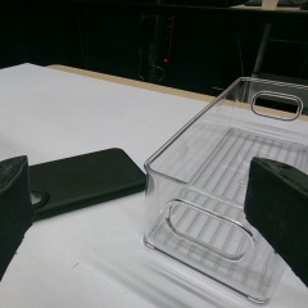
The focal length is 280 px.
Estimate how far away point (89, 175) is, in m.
0.284
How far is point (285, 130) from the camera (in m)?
0.357
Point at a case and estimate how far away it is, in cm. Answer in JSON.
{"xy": [83, 180], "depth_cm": 27.7}
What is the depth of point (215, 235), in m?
0.224
